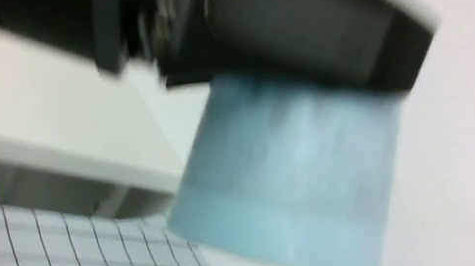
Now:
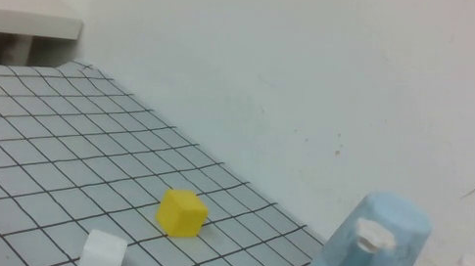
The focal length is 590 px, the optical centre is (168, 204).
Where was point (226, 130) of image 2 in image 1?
out of view
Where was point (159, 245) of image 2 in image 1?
out of view
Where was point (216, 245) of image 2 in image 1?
out of view
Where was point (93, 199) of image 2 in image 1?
out of view
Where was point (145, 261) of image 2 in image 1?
out of view
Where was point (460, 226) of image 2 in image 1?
out of view
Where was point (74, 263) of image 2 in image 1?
out of view
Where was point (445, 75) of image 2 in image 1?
out of view
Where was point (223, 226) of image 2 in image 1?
out of view
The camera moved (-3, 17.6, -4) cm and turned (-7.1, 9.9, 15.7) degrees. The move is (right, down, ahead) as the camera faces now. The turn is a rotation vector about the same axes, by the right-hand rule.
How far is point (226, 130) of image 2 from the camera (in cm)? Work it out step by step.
Same point in image 1: out of view, so can't triangulate
Depth by eye ≈ 69.3 cm
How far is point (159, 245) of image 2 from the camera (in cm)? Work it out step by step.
Same point in image 1: out of view, so can't triangulate
Depth by eye ≈ 51.2 cm
